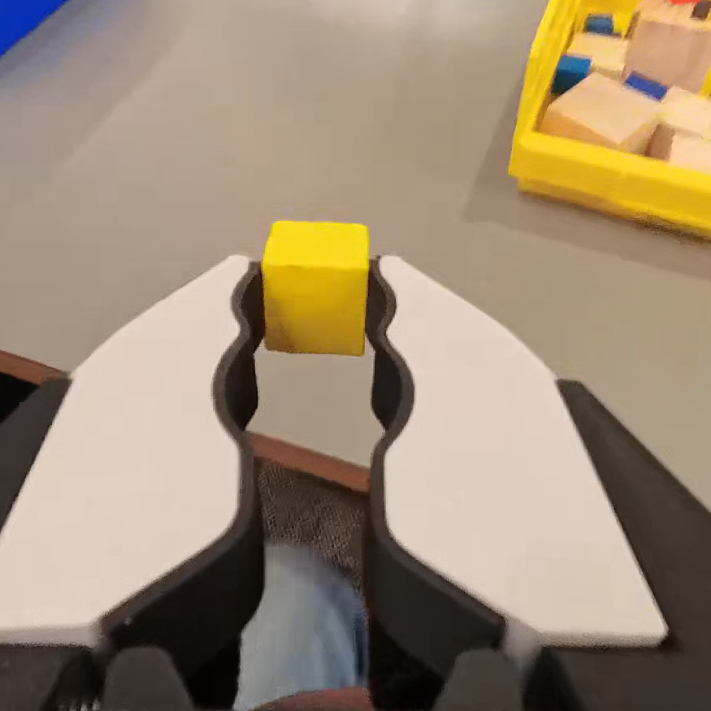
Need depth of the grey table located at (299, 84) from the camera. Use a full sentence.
The z-distance from the camera to the grey table located at (299, 84) is 49.6 cm.
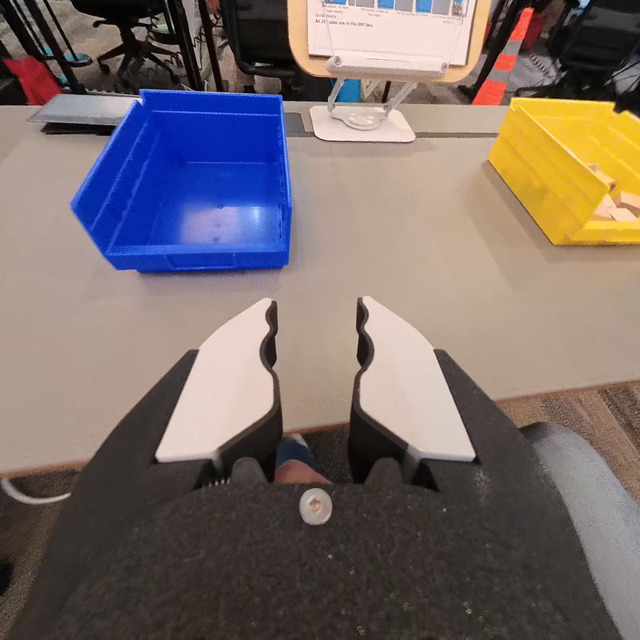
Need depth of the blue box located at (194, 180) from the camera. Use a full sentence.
The z-distance from the camera to the blue box located at (194, 180) is 45.7 cm.
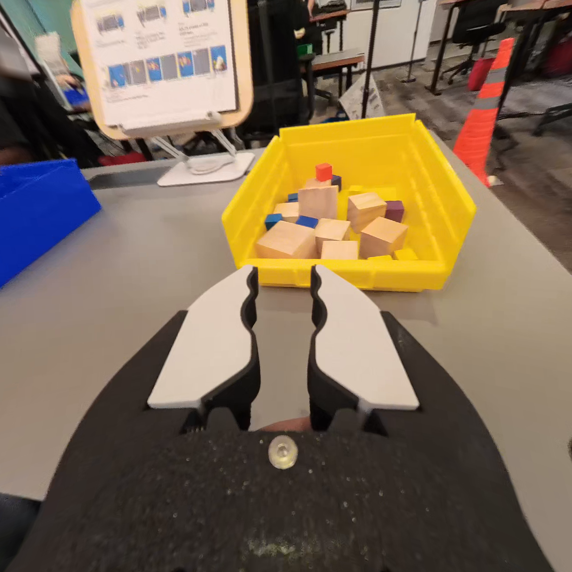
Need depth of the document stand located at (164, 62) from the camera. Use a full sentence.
The z-distance from the camera to the document stand located at (164, 62) is 44.3 cm.
